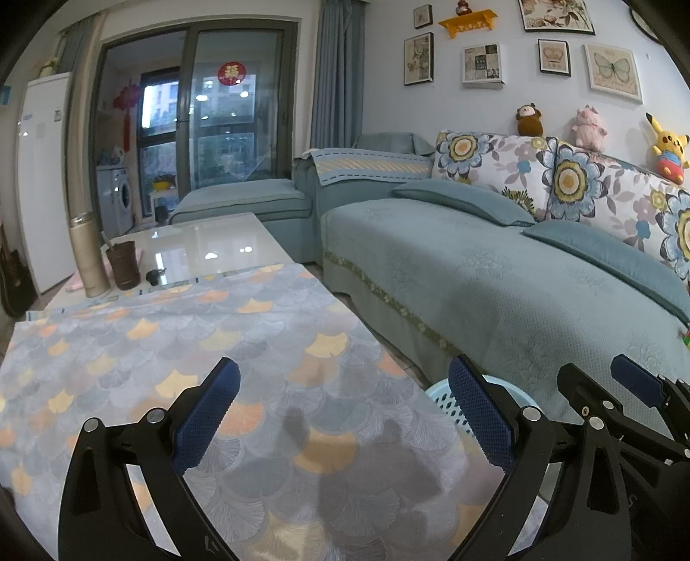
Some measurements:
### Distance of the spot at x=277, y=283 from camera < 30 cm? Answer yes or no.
No.

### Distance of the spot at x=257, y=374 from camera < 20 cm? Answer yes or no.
No.

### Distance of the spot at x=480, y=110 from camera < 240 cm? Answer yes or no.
Yes.

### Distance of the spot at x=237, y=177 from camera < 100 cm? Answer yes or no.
No.

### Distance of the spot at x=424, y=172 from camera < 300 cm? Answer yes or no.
Yes.

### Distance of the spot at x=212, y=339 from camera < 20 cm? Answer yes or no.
No.

